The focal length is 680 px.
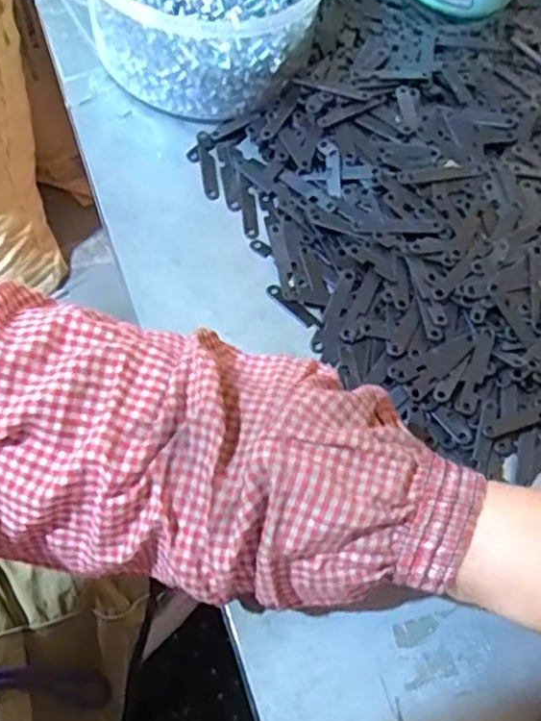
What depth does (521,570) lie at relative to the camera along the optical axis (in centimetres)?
24.5

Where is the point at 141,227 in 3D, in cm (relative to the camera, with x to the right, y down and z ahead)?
(-7.4, -7.6, 41.7)

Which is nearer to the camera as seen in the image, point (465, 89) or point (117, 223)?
point (117, 223)

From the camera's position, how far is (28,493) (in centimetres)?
26.5

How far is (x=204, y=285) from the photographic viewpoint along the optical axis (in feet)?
1.325

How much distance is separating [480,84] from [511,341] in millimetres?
197

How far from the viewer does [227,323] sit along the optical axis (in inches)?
15.09

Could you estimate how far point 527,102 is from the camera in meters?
0.454

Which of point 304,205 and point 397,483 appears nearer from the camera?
point 397,483

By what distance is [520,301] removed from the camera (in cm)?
37.5

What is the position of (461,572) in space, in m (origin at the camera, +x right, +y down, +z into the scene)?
(0.075, 0.083, 0.254)

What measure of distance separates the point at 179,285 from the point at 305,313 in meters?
0.075

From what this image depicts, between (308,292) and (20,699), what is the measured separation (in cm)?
31.6

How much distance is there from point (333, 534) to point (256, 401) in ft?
0.219

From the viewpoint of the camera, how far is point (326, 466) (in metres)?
0.252

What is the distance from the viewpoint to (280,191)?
43.7 centimetres

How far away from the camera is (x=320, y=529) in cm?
24.7

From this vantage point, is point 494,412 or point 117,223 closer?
point 494,412

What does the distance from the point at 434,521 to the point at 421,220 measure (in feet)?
0.683

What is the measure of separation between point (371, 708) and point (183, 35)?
388 millimetres

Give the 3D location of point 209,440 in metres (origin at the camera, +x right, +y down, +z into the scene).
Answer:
(-0.023, 0.032, 0.265)

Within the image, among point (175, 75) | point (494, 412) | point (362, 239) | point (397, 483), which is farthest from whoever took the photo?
point (175, 75)

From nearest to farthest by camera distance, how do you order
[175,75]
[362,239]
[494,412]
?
1. [494,412]
2. [362,239]
3. [175,75]
